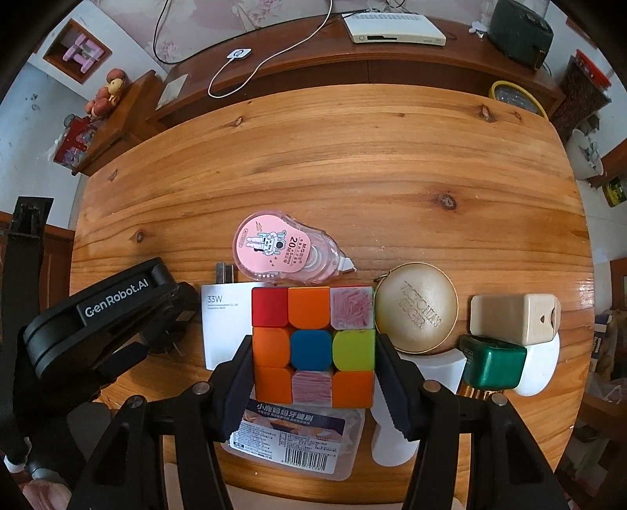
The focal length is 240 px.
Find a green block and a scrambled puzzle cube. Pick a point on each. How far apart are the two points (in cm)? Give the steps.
Green block: pixel (491, 362), depth ≈ 9.6 cm
Scrambled puzzle cube: pixel (309, 309), depth ≈ 9.8 cm
Gap across the image ≈ 9.9 cm
Depth gap = 9.8 − 9.6 = 0.2 cm
Distance = √(gap across the image² + depth gap²) = √(9.9² + 0.2²) = 9.9 cm
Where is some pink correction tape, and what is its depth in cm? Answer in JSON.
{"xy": [274, 246], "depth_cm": 14.4}
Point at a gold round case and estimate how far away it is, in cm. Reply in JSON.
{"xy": [415, 306], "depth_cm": 12.6}
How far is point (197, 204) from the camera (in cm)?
17.8
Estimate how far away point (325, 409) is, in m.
0.114
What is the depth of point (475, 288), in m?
0.136
